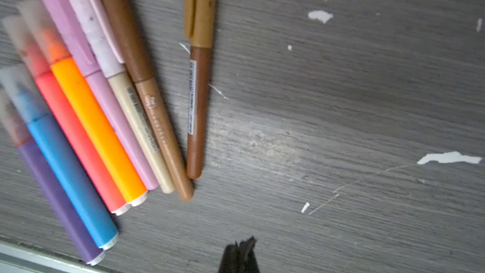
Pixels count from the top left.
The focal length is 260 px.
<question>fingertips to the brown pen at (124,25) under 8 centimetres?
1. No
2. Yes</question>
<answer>1. No</answer>
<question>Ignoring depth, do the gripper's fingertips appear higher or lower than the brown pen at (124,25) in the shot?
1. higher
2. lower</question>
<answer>2. lower</answer>
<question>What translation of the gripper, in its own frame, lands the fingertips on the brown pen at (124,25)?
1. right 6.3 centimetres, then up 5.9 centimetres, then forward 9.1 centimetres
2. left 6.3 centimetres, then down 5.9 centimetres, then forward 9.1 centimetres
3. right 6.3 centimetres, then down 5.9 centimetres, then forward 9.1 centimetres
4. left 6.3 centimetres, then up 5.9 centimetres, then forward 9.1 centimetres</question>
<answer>4. left 6.3 centimetres, then up 5.9 centimetres, then forward 9.1 centimetres</answer>
